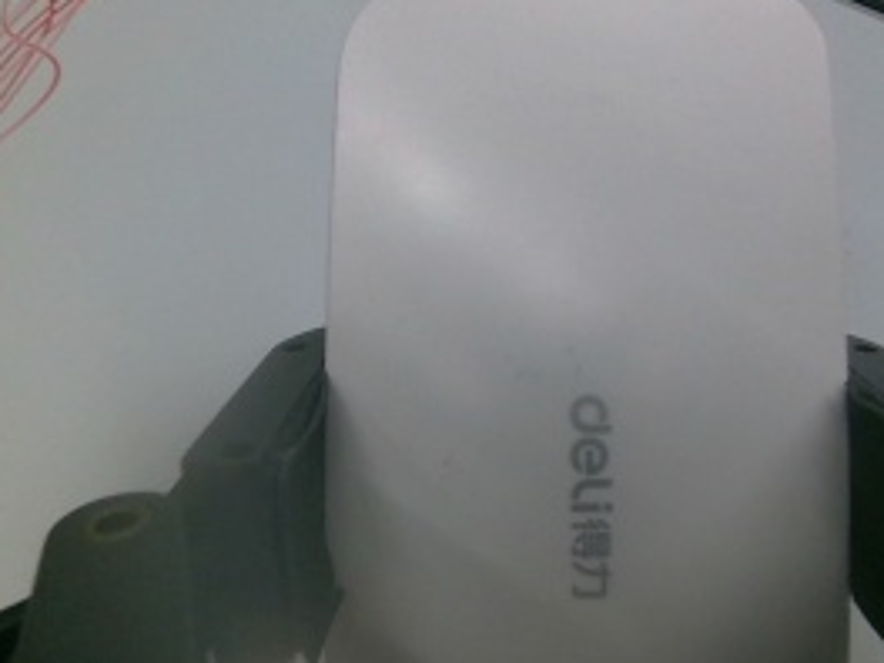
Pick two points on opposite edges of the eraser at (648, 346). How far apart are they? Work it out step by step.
Actual size ≈ 6.0 cm
Endpoints: (329, 346), (845, 346)
Apparent size = 845 − 329 = 516 px
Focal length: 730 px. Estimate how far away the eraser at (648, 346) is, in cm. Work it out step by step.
Distance from the camera = focal length × actual size ÷ apparent size = 730 × 6.0 ÷ 516 = 8.5 cm
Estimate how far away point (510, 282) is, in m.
0.083
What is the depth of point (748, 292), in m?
0.084
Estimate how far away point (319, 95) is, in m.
0.211
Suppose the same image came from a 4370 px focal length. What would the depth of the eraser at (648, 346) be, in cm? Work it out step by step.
Distance from the camera = focal length × actual size ÷ apparent size = 4370 × 6.0 ÷ 516 = 50.8 cm
